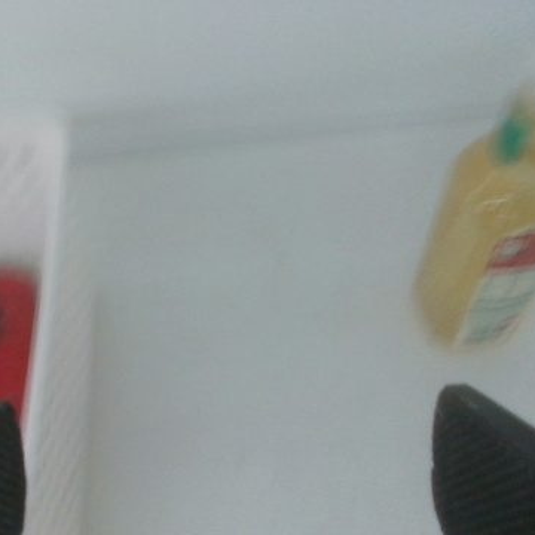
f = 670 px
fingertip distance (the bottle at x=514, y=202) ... 26.6 centimeters
